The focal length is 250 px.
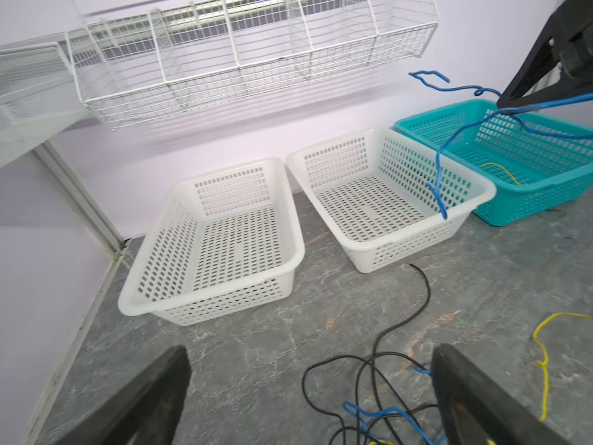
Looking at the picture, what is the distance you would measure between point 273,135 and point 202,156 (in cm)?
17.8

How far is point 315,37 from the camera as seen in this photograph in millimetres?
510

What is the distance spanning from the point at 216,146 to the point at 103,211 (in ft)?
1.050

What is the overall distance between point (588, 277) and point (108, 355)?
742 mm

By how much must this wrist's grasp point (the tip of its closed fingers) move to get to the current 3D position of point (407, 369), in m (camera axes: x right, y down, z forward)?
(0.138, 0.124, 0.220)

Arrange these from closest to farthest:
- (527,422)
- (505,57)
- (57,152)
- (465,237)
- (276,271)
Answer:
(527,422) < (276,271) < (465,237) < (57,152) < (505,57)

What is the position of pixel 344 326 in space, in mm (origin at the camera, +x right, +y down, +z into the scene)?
(72, 144, 371)

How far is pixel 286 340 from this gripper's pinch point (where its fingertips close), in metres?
0.302

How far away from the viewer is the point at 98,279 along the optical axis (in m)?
0.608

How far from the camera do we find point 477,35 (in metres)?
0.579

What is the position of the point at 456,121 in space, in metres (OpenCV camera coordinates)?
(0.428, -0.252, 0.650)

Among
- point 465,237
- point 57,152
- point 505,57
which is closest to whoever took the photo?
point 465,237

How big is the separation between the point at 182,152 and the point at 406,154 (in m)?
0.511

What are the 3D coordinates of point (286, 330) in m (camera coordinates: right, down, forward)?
(-0.014, 0.154, 0.385)

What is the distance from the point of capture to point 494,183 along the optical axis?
1.246 ft

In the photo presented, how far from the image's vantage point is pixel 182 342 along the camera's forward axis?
1.334 feet

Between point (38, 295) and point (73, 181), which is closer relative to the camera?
point (38, 295)

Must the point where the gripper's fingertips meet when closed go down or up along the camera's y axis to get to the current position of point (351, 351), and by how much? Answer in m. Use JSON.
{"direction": "down", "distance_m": 0.116}

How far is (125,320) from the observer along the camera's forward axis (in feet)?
1.514

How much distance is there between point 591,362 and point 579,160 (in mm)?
377

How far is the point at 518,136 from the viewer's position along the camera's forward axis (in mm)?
558

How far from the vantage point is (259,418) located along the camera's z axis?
30.9cm

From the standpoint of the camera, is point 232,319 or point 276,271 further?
point 232,319

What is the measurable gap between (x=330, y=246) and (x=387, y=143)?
290mm

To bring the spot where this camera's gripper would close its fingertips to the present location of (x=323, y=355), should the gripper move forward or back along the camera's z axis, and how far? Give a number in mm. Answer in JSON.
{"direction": "forward", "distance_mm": 253}

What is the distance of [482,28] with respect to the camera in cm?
57.2
